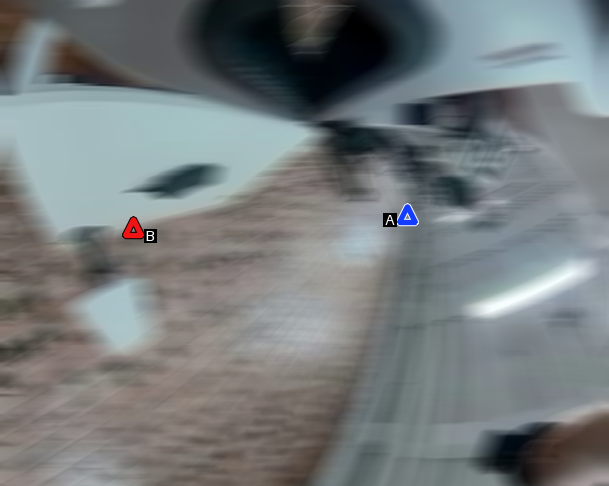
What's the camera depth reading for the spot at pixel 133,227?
0.63 meters

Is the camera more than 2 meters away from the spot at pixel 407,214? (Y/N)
Y

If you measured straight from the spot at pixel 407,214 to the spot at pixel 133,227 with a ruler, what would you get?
4.90 meters

